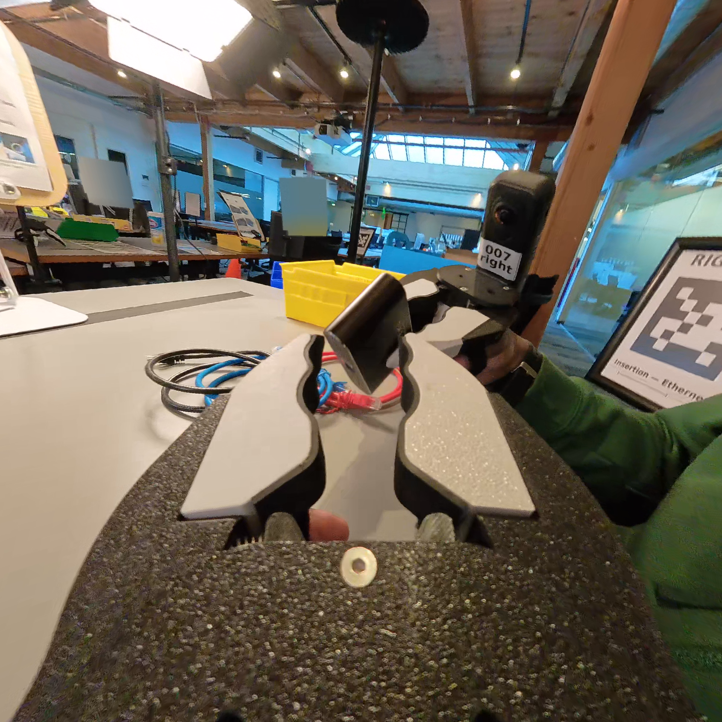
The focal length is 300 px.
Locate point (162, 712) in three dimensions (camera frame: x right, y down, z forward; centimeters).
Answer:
(-2.4, 4.2, 3.7)

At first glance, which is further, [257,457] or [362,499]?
[362,499]

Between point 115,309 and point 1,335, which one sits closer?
point 1,335

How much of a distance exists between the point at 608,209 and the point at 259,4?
6.095 m

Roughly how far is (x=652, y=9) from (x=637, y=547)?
1.978 metres

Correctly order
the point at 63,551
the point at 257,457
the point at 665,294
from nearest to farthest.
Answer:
the point at 257,457, the point at 63,551, the point at 665,294

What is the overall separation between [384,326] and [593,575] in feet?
0.463

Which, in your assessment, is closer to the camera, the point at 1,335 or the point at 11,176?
the point at 1,335

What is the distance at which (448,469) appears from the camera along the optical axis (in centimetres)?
7.0

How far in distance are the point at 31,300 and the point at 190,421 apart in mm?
444

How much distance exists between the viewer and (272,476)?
0.223ft

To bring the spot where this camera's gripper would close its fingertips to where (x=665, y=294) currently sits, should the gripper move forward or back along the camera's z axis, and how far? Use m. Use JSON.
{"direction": "forward", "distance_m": 0.427}

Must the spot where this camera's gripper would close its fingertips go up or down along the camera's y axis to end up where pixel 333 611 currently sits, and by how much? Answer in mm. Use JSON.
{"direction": "down", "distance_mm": 47}

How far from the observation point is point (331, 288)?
1.768 ft

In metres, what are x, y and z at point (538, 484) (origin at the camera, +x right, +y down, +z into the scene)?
(0.039, 0.027, 0.067)

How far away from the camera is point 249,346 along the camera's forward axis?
44.6cm

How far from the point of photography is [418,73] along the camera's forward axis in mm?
4627

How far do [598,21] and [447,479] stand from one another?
472.8 centimetres

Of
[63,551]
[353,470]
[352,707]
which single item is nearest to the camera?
[352,707]

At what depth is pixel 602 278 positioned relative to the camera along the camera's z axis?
424.7 cm

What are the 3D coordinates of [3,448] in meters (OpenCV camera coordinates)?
(-0.254, 0.062, 0.216)

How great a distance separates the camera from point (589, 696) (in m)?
0.038

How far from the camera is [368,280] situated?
70.7 centimetres

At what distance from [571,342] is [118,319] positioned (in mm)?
5014

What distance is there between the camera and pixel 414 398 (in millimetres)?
92

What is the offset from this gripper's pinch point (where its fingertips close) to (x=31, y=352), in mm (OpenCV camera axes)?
(-369, 1, 196)

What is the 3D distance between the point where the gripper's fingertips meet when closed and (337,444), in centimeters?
15.9
